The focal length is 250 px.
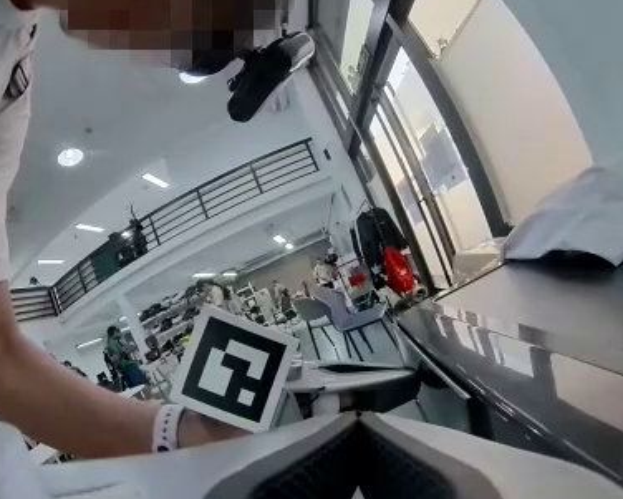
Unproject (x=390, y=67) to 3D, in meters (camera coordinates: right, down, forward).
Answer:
(0.595, -1.577, 1.898)

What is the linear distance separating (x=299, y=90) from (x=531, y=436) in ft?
16.359

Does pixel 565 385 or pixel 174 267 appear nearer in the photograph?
pixel 565 385

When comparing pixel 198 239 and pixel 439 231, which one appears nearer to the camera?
pixel 439 231

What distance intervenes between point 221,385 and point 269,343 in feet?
0.123

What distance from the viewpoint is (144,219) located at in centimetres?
507.3

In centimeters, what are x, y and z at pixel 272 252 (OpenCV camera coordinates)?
(-87.6, 6.6, 574.7)

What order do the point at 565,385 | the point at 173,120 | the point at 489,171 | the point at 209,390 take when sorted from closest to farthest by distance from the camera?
the point at 565,385 → the point at 209,390 → the point at 489,171 → the point at 173,120

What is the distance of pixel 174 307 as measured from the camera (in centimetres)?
470.0

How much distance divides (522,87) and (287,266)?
17.023 feet

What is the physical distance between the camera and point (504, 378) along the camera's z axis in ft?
0.313

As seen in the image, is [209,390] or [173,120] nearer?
[209,390]

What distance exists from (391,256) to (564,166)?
203.5 cm

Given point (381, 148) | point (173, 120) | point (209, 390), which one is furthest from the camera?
point (173, 120)

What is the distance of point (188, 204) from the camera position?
16.592ft

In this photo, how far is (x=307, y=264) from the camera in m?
5.675

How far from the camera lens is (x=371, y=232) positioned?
289.7 centimetres

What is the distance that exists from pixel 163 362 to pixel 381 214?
15.096 ft

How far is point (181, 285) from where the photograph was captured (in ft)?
18.502

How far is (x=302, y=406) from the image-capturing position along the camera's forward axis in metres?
0.149

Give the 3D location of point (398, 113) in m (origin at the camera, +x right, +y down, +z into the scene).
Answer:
(0.738, -1.261, 2.119)

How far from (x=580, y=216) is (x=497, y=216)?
150.9 cm

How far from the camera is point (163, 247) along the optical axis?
15.752ft
